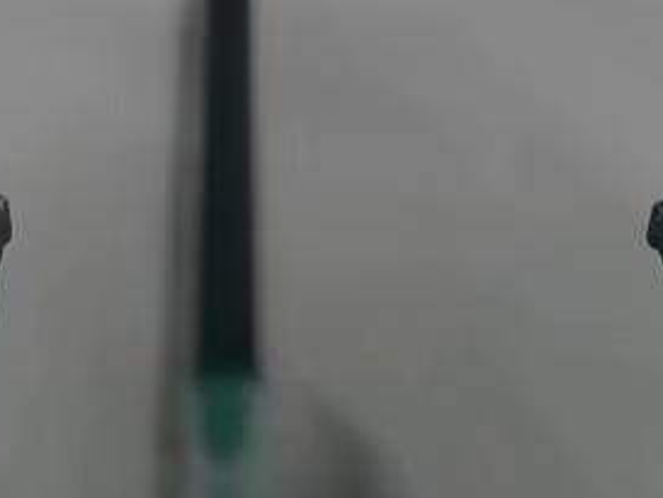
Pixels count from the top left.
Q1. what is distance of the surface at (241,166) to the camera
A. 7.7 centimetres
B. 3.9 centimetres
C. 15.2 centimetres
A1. C. 15.2 centimetres

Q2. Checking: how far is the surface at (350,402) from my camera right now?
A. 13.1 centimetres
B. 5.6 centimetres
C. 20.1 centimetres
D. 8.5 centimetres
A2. A. 13.1 centimetres

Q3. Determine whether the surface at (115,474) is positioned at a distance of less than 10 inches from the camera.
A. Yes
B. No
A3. A. Yes

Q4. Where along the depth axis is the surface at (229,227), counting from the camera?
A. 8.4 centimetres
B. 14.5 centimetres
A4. B. 14.5 centimetres

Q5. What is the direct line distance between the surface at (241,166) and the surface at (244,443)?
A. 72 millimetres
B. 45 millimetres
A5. B. 45 millimetres

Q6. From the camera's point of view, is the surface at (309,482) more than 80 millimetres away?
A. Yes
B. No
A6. A. Yes

